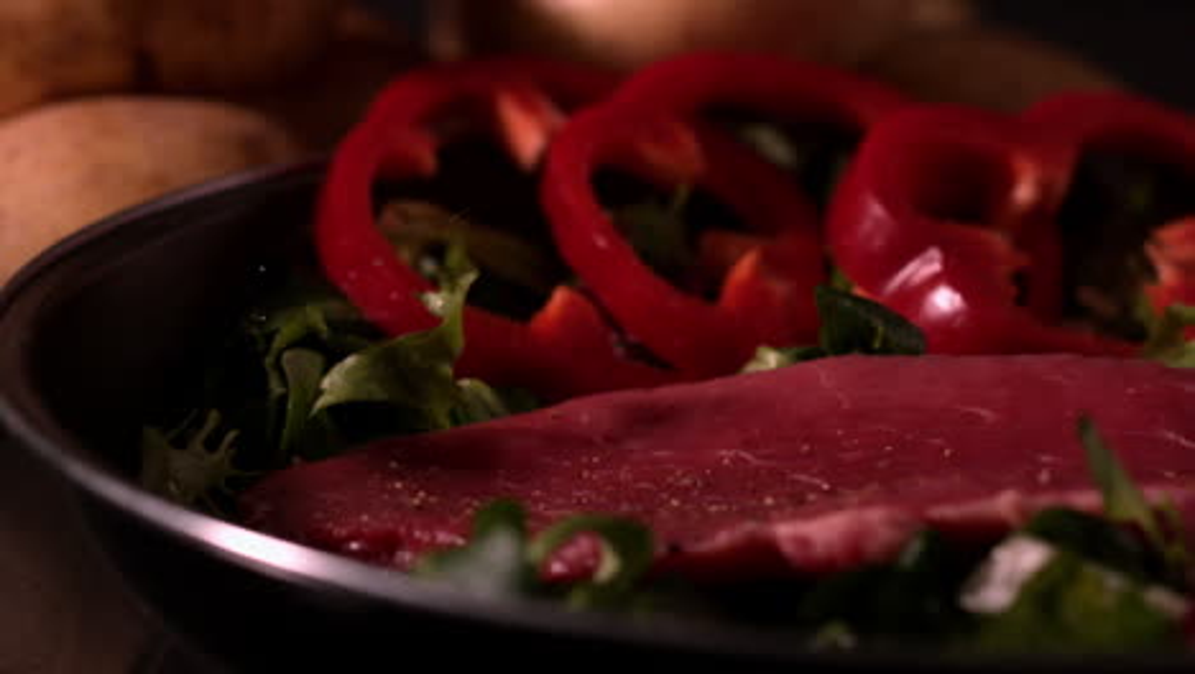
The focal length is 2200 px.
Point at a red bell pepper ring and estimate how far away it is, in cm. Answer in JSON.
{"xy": [414, 157], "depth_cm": 45.9}
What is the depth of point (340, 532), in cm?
35.6
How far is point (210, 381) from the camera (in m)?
0.410
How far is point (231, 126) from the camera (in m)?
0.467
